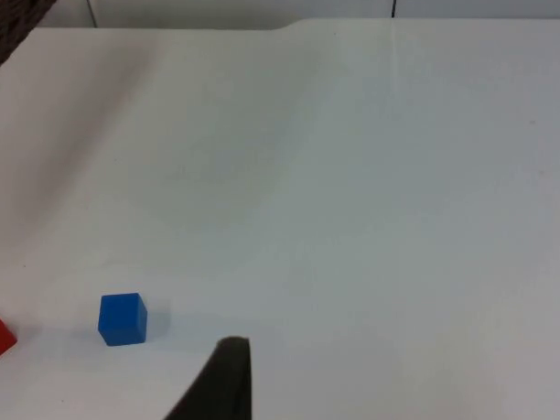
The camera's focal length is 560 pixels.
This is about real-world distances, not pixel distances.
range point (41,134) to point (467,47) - 49.7 centimeters
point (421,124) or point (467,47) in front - Point (421,124)
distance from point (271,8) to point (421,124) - 26.5 centimeters
